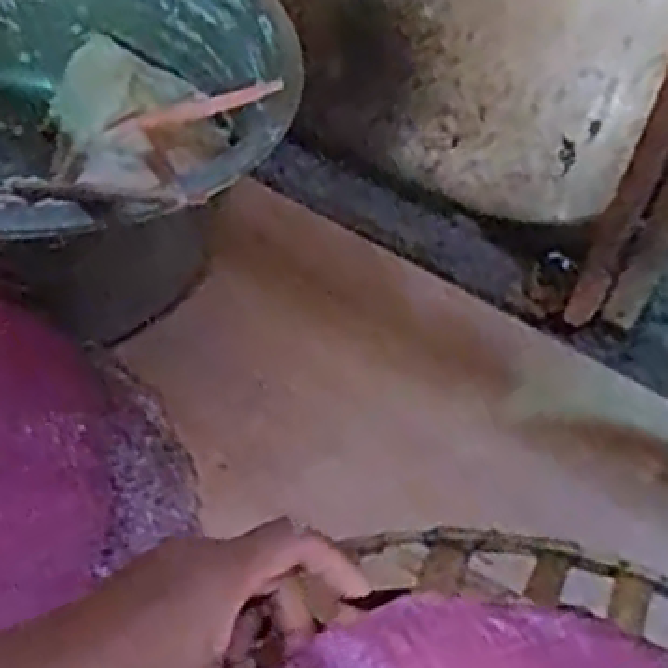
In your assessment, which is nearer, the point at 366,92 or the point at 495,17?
the point at 495,17

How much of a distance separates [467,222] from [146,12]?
0.353 meters

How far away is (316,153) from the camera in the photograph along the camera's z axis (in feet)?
3.442

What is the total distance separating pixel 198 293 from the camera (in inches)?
30.40

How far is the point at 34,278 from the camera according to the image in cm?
59.5

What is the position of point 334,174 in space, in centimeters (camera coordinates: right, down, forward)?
(0.0, -15.5, 104.7)

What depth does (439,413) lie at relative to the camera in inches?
29.74

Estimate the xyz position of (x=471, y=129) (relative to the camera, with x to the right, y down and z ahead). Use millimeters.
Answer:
(117, -178, 954)

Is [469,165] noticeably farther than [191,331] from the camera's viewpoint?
Yes

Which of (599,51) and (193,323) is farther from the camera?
(599,51)

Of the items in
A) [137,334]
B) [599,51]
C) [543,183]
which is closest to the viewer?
[137,334]

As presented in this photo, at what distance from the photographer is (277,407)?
737 mm

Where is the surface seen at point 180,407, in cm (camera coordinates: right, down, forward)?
(-10.3, 4.9, 71.3)

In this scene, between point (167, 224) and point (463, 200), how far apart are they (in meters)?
0.335

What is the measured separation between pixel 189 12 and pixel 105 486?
40.2 cm

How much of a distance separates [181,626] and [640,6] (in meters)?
0.609

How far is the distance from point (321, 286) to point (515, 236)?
263 mm

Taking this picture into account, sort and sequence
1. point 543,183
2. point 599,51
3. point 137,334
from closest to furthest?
point 137,334, point 599,51, point 543,183

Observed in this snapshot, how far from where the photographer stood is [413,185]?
1.014 metres

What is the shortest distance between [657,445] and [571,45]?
313 millimetres

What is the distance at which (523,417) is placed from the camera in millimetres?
763

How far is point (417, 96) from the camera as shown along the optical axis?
3.146ft

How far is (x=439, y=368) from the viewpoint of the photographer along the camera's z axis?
778 mm
